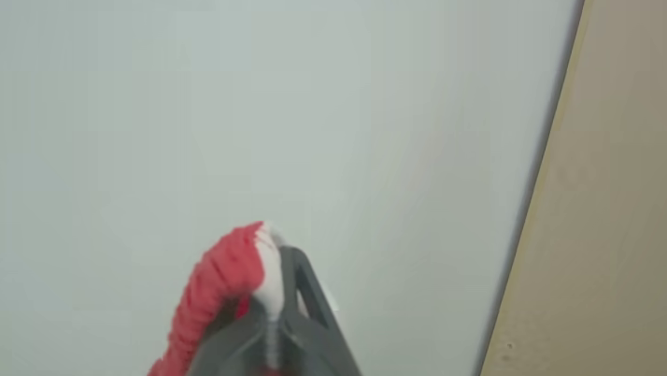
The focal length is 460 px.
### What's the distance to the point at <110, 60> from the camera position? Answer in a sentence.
From the viewpoint of this photo, the point at <110, 60> is 339mm away.

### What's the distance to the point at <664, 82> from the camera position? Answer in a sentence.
From the viewpoint of this photo, the point at <664, 82> is 831mm away.

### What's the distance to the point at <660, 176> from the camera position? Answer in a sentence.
From the viewpoint of this photo, the point at <660, 176> is 836mm away.

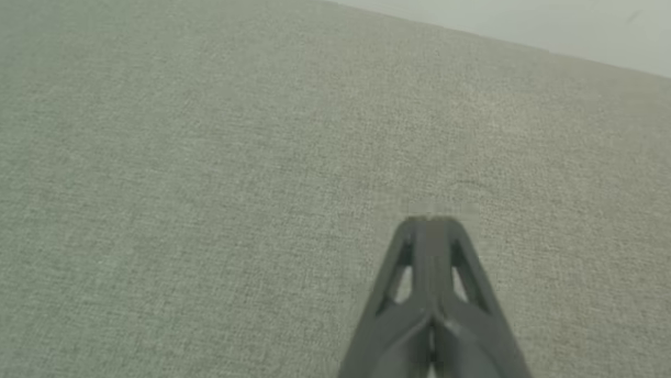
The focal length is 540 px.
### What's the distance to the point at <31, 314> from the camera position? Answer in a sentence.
From the viewpoint of this photo, the point at <31, 314> is 192mm away.

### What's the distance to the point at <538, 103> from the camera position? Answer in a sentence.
From the viewpoint of this photo, the point at <538, 103> is 333mm away.

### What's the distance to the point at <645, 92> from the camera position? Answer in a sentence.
From the viewpoint of this photo, the point at <645, 92> is 380mm away.

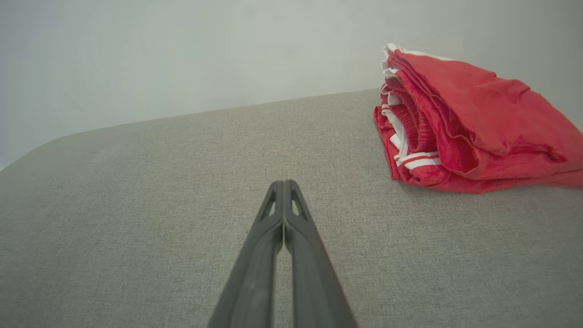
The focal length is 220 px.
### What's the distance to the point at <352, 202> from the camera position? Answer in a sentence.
From the viewpoint of this photo, the point at <352, 202> is 218mm away.

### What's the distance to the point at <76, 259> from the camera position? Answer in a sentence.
From the viewpoint of this photo, the point at <76, 259> is 218mm away.

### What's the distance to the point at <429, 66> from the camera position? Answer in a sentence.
From the viewpoint of this photo, the point at <429, 66> is 218mm away.

